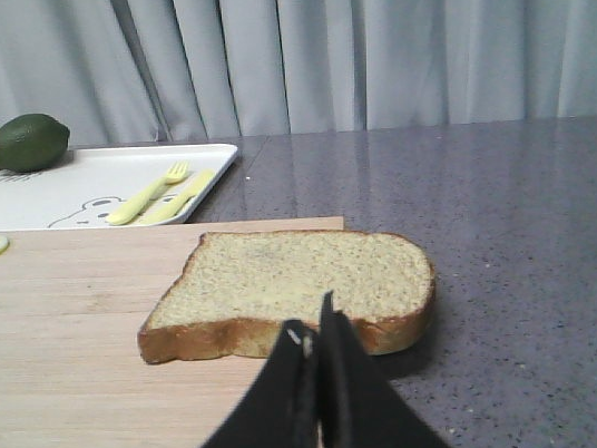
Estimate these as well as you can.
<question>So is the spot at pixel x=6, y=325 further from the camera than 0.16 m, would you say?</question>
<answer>yes</answer>
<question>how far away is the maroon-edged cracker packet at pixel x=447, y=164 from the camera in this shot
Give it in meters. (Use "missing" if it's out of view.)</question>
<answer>missing</answer>
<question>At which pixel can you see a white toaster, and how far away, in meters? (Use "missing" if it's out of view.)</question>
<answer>missing</answer>
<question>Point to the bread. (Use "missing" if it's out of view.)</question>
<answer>x=300, y=285</answer>
